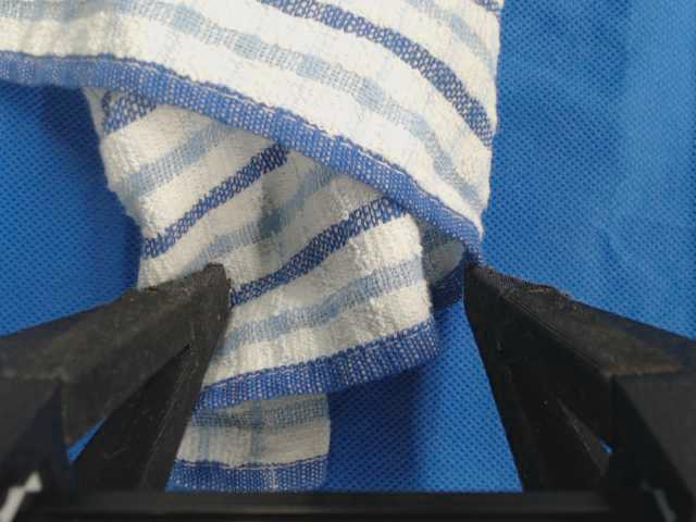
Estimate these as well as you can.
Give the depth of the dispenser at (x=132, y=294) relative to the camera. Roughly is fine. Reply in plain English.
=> This photo doesn't show any dispenser.
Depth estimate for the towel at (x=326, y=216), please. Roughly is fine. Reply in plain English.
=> Somewhere near 14 cm.
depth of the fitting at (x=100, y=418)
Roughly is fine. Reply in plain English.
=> The camera can't see the fitting from here.
